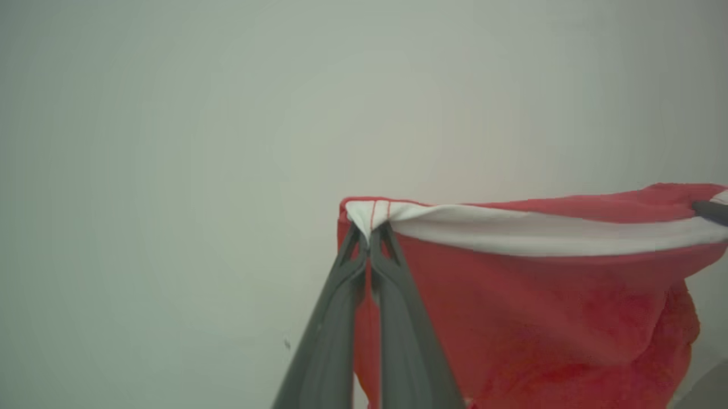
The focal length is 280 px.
closer one? the spot at pixel 235,259 / the spot at pixel 455,138
1. the spot at pixel 455,138 2. the spot at pixel 235,259
Answer:
2
Camera distance of the spot at pixel 384,61?
1. 24 inches 2. 47 inches 3. 12 inches 4. 94 inches
Answer:
3
Measure the spot at pixel 455,138 to the spot at pixel 235,259, straight line.
1. 4 inches 2. 7 inches 3. 18 inches 4. 11 inches
Answer:
4
What's the depth to the spot at pixel 86,283?
1. 5 inches 2. 2 inches 3. 3 inches 4. 8 inches
Answer:
4
Estimate how far from the lens the spot at pixel 99,163 is.
1. 5 inches 2. 8 inches
Answer:
2
What depth would a depth sensor at the camera report for the spot at pixel 354,150?
1. 26 inches 2. 3 inches 3. 6 inches 4. 12 inches
Answer:
4
